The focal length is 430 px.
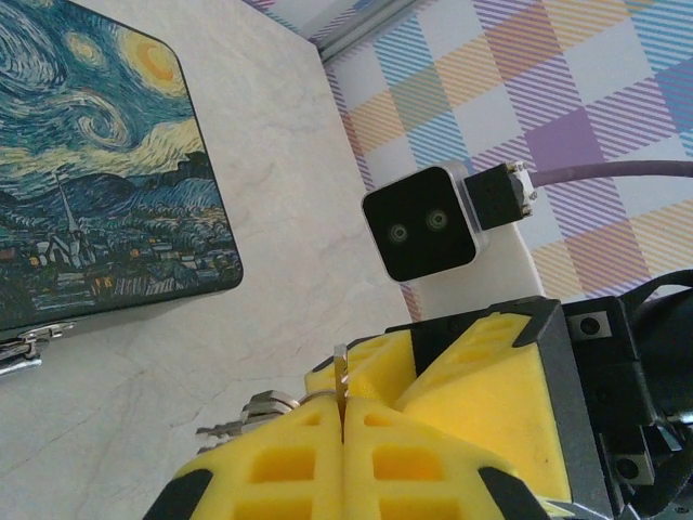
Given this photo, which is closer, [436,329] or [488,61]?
[436,329]

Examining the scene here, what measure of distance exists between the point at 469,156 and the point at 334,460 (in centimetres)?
71.2

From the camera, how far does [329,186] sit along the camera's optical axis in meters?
0.61

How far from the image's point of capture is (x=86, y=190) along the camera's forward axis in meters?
0.21

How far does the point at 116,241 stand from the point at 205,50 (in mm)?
341

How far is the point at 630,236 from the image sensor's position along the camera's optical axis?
2.011ft

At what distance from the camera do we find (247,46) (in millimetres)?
547

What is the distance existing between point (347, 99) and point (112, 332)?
0.65 meters

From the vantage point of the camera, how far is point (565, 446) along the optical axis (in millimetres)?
93

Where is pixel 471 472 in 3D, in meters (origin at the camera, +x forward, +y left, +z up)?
(0.061, -0.019, -0.031)

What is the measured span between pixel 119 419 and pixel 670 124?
73.1 centimetres

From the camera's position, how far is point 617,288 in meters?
0.63

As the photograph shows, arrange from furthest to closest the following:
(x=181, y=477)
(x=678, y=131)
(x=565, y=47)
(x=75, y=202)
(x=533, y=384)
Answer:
1. (x=565, y=47)
2. (x=678, y=131)
3. (x=75, y=202)
4. (x=533, y=384)
5. (x=181, y=477)

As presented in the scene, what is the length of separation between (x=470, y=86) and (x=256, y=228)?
1.545ft

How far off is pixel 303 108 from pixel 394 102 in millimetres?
214

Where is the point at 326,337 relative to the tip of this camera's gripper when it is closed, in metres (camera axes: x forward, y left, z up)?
(0.395, 0.017, -0.052)

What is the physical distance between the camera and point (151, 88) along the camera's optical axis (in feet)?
0.87

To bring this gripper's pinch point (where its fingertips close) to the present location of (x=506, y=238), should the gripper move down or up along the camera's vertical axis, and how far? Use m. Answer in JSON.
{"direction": "up", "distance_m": 0.044}

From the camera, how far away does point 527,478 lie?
88mm

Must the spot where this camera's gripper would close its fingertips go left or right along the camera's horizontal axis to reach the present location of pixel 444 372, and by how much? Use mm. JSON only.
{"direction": "right", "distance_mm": 24}

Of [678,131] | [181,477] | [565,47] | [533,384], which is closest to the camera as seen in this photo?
[181,477]

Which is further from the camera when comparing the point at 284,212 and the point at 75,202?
the point at 284,212

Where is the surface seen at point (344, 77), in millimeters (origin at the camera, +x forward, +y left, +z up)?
(802, -9, 348)

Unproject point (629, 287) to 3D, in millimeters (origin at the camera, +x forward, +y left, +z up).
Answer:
(620, -426, -39)

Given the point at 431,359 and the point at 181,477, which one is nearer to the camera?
the point at 181,477

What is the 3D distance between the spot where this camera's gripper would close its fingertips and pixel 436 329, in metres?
0.09

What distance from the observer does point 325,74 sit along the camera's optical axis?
0.79 meters
